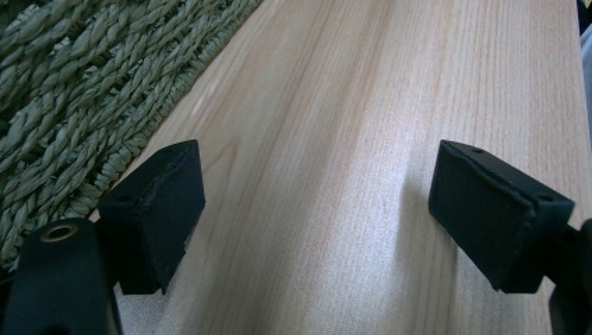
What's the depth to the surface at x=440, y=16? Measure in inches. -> Depth: 6.9 inches.
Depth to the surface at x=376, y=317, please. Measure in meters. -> Its depth is about 0.108 meters.
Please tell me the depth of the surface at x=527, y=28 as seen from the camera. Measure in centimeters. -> About 17.2 centimeters.
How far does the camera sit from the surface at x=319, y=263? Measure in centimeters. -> Estimated at 11.8 centimeters.
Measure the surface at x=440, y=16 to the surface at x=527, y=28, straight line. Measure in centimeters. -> They're about 4.9 centimeters apart.
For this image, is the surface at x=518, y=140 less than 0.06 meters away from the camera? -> no
